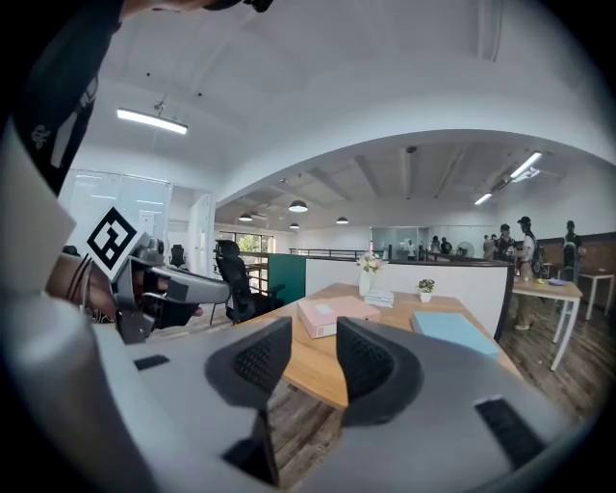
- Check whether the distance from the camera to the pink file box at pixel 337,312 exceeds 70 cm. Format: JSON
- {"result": false}
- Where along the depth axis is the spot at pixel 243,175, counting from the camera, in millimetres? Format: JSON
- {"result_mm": 2510}
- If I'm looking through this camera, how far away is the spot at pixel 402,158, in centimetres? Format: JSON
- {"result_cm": 330.4}
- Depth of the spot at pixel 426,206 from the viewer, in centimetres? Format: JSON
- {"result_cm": 486.3}
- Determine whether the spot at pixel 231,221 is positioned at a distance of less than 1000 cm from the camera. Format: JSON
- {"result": true}
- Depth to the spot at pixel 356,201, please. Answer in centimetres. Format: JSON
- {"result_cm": 627.4}
